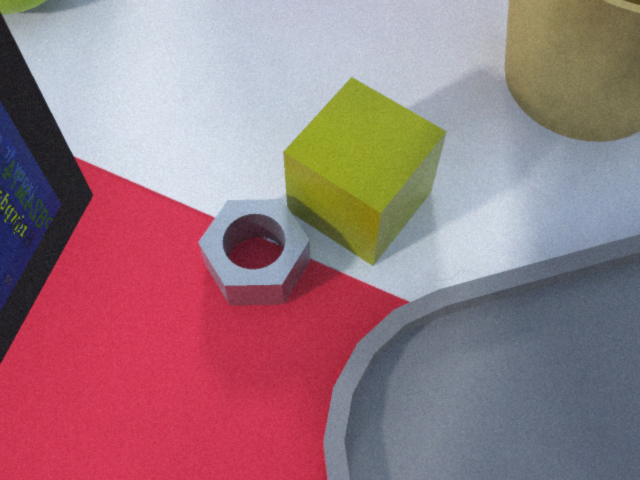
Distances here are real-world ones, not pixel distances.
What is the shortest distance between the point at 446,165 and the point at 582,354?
8.5 cm

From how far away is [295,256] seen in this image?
25.1 cm

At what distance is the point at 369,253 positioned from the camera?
26.2cm

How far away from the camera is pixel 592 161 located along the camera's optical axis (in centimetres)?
28.9

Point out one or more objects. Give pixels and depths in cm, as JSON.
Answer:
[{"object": "nut", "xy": [247, 226], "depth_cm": 26.6}]

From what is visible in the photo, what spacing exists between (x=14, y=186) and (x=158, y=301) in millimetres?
132

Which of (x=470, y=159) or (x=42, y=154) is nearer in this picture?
(x=42, y=154)

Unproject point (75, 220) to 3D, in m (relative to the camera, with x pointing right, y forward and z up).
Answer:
(-0.052, 0.163, 0.004)

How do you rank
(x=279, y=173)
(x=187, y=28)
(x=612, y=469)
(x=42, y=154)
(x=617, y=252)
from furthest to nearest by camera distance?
(x=187, y=28), (x=279, y=173), (x=617, y=252), (x=612, y=469), (x=42, y=154)

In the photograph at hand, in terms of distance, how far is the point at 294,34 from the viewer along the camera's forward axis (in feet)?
1.044

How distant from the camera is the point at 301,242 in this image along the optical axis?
0.254m

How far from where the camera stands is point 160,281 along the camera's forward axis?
0.267 metres

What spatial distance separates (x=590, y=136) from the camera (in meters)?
0.290

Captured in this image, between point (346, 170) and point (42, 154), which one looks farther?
point (346, 170)

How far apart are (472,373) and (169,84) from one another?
16.3 centimetres

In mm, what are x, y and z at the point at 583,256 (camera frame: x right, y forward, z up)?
(89, 258, -6)

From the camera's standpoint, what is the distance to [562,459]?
23.5 cm

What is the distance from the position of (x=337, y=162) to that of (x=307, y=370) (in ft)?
0.226
